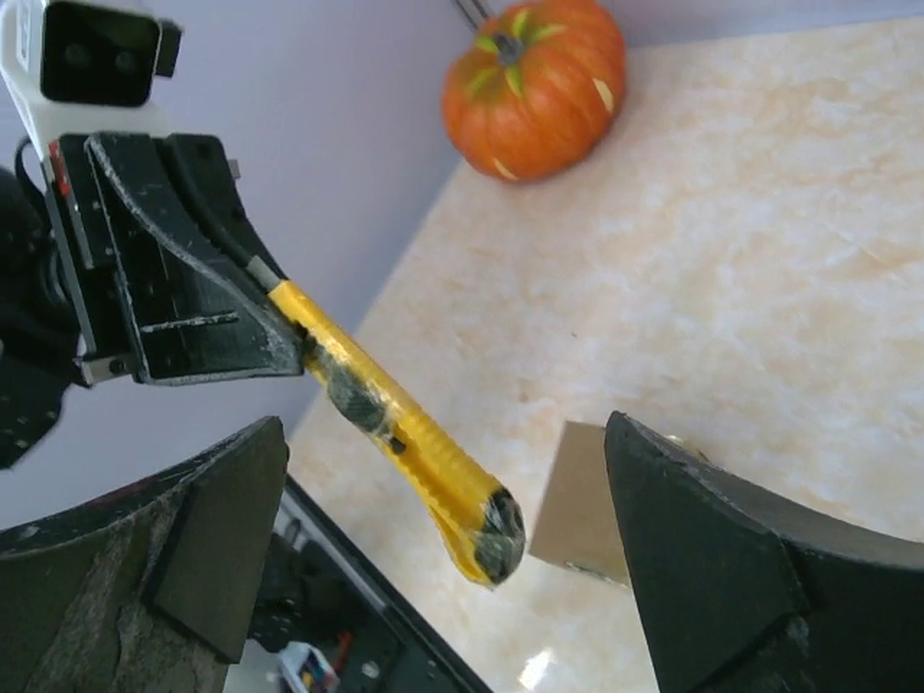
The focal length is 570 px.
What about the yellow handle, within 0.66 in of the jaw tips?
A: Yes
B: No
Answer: B: No
